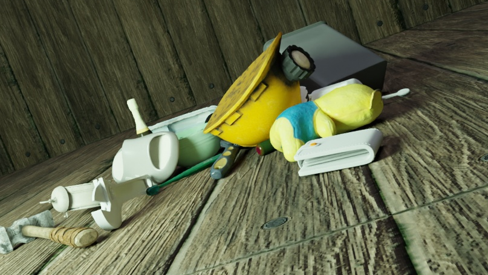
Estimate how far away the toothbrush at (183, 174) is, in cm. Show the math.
Opposite edges: (146, 194), (220, 157)
Actual size parallel to the image plane ≈ 16.6 cm
Size in the image = √((220 − 146)² + (194 − 157)²) = 83 px
Focal length ≈ 550 px
Depth = focal length × actual size ÷ size in the image = 550 × 16.6 ÷ 83 = 110.0 cm
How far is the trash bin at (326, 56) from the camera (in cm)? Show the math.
Opposite edges: (282, 36), (381, 89)
Actual size parallel to the image plane ≈ 26.2 cm
Size in the image = √((381 − 282)² + (89 − 36)²) = 112 px
Depth = focal length × actual size ÷ size in the image = 550 × 26.2 ÷ 112 = 128.7 cm
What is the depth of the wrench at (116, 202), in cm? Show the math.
Opposite edges: (94, 183), (152, 183)
Actual size parallel to the image plane ≈ 10.5 cm
Size in the image = 152 − 94 = 58 px
Depth = focal length × actual size ÷ size in the image = 550 × 10.5 ÷ 58 = 99.6 cm
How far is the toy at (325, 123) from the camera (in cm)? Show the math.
Opposite edges: (271, 144), (378, 91)
Actual size parallel to the image plane ≈ 20.9 cm
Size in the image = √((378 − 271)² + (144 − 91)²) = 119 px
Depth = focal length × actual size ÷ size in the image = 550 × 20.9 ÷ 119 = 96.6 cm
